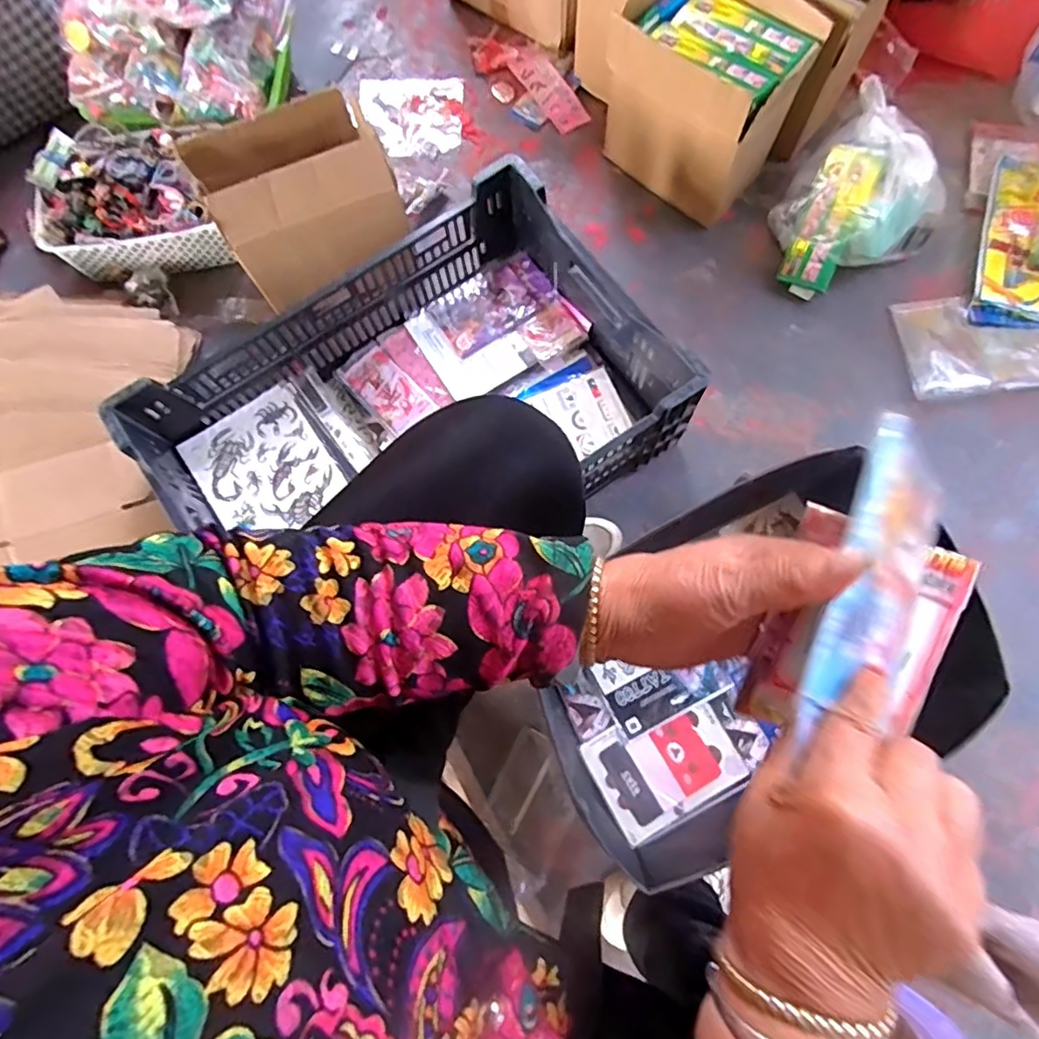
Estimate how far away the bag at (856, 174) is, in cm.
83.5
